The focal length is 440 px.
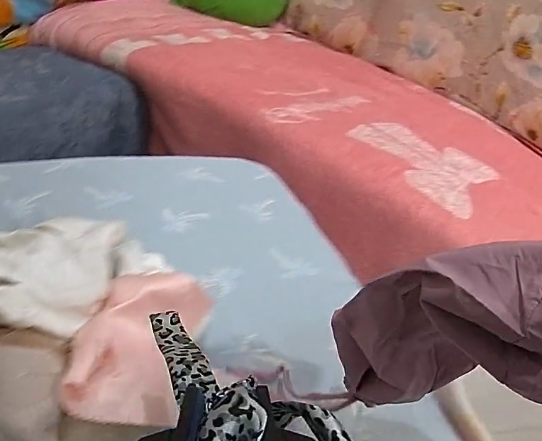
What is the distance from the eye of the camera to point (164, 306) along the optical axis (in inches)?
9.62

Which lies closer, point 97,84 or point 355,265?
point 355,265

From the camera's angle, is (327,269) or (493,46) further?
(493,46)

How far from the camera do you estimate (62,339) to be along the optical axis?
0.225 meters

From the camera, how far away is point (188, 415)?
9.8 cm

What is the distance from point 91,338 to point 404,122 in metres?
0.695

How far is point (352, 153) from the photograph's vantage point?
1.878 feet

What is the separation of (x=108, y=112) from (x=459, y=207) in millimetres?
595

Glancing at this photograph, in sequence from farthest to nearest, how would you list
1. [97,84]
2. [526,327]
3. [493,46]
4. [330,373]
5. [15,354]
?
1. [493,46]
2. [97,84]
3. [330,373]
4. [15,354]
5. [526,327]

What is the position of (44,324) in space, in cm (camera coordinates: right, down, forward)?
(-13.1, 5.7, 22.3)

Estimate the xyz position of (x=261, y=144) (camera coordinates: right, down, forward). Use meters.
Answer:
(-0.012, -0.109, 0.618)

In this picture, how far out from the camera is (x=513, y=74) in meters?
0.921

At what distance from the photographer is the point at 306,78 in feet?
2.700

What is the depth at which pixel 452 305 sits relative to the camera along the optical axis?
13.5 centimetres

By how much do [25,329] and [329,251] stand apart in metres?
0.317

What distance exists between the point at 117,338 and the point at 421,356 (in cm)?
15.4

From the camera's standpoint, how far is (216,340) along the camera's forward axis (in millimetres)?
321

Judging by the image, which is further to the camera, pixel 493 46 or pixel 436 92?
pixel 436 92

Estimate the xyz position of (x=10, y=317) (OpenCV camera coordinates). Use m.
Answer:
(-0.149, 0.052, 0.213)

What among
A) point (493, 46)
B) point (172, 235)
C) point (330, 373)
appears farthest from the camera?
point (493, 46)

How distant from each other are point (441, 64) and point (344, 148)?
0.663 metres

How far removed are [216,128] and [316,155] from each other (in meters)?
0.179

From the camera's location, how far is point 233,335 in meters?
0.328
